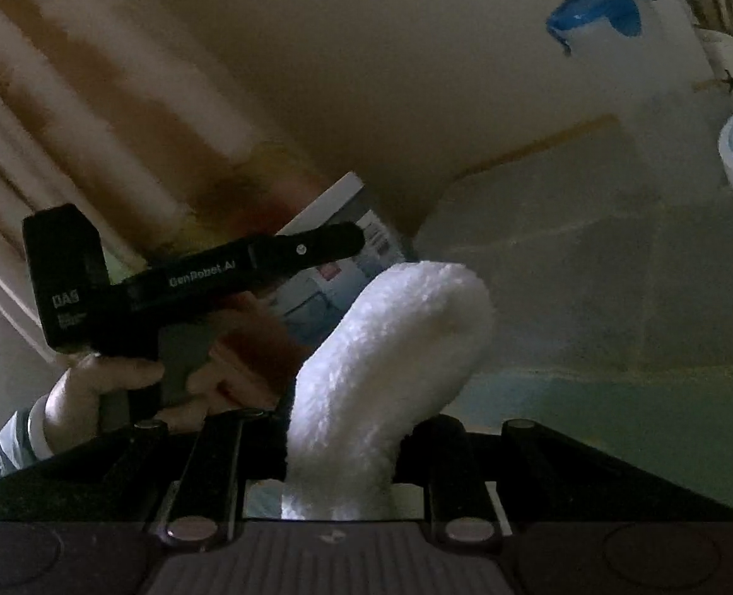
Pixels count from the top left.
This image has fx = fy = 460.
**Question:** What's the depth of the spot at column 322, row 432 in this frame in inches?
**Answer:** around 3.5 inches

**Question:** Depth reading at the spot at column 404, row 333 in inches?
**Answer:** around 3.5 inches

**Question:** I'm wondering how far the spot at column 404, row 333 is from the spot at column 60, row 105. Answer in inches.
**Answer:** around 21.8 inches

**Question:** Pick the farther one: the spot at column 465, row 252 or the spot at column 706, row 210.
**Answer:** the spot at column 465, row 252

**Question:** From the camera, how far is the spot at column 576, row 81 in inches?
**Answer:** around 17.6 inches

**Question:** camera to the spot at column 17, row 207 distance pls
Answer in inches.
**Answer:** around 15.7 inches

**Question:** how far away is the spot at column 60, row 105 from the camera in this shot
Answer in inches.
**Answer:** around 17.2 inches

